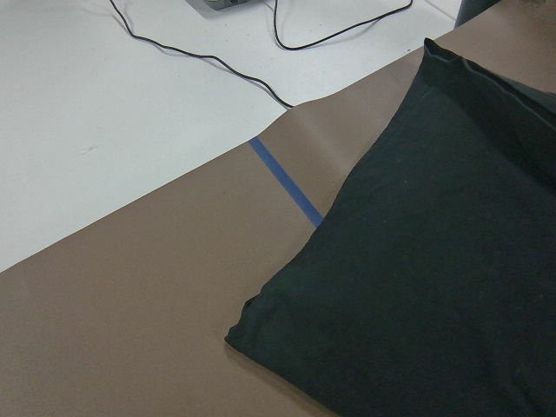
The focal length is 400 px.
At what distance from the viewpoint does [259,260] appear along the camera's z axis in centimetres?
32.9

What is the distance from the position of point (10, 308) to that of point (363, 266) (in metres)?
0.285

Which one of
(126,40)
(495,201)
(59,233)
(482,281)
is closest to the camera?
(482,281)

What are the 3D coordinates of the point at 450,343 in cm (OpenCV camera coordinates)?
(12.0, 9.3, 28.2)

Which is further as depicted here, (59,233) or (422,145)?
(59,233)

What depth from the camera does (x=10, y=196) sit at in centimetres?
51.1

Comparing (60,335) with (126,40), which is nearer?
(60,335)

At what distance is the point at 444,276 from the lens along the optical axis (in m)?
0.308

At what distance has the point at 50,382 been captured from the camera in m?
0.294

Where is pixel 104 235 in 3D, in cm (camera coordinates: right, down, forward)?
(-15.1, 2.2, 35.1)

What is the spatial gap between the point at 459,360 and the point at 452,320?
2.8cm

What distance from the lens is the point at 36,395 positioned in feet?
0.953

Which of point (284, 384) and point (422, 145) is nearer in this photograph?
point (284, 384)

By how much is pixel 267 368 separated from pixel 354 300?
81mm

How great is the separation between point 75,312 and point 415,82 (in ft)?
1.242

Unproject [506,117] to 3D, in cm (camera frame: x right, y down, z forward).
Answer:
(21.1, -8.7, 37.4)

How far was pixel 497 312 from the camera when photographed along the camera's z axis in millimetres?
291

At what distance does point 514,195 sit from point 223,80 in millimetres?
416

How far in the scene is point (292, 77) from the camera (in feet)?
1.916

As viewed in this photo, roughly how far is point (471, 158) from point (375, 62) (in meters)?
0.285

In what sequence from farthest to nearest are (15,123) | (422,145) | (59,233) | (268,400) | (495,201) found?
(15,123)
(59,233)
(422,145)
(495,201)
(268,400)

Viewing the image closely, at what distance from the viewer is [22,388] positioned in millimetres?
293

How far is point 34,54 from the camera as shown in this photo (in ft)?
2.155
